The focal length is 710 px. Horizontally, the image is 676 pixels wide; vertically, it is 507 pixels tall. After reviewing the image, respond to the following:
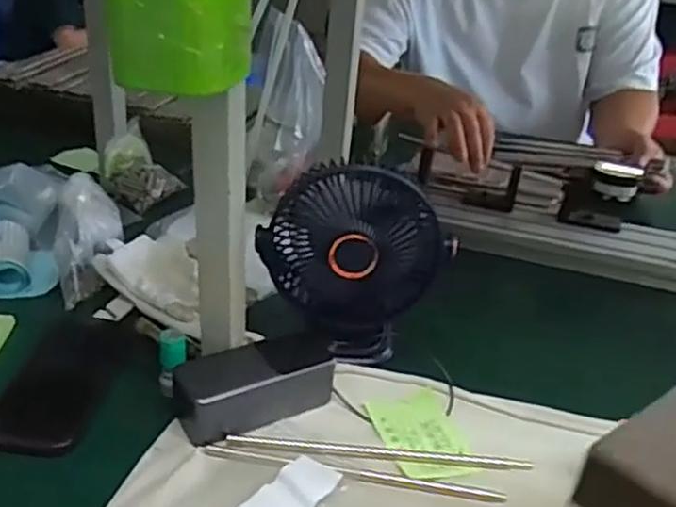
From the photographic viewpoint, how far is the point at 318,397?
23.57 inches

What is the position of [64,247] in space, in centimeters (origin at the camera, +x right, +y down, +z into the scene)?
(-28.6, -0.7, 72.1)

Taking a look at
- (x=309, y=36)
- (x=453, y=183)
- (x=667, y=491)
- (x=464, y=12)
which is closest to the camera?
(x=667, y=491)

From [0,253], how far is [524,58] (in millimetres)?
965

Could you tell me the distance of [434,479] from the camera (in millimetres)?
534

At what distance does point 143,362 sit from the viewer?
635 mm

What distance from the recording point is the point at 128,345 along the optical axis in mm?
661

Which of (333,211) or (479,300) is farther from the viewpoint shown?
(479,300)

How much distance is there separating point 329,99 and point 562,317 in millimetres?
429

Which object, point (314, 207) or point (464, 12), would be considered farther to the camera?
point (464, 12)

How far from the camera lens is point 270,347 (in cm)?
60.5

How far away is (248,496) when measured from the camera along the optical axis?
0.501 m

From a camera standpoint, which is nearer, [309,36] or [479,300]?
[309,36]

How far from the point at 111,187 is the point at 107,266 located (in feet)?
0.818

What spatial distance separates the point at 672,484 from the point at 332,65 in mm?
688

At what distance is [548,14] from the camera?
1307mm

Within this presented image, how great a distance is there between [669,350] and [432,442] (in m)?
0.503

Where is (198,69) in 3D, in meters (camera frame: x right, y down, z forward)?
(-0.080, -0.104, 0.405)

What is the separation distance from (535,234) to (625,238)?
0.102 metres

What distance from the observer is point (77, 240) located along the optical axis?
2.380ft

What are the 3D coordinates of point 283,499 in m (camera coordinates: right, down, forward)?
(-0.039, 0.178, 0.498)

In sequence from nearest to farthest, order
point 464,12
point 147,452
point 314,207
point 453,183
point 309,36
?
point 147,452 < point 314,207 < point 309,36 < point 453,183 < point 464,12

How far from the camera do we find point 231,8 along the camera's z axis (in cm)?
42.2
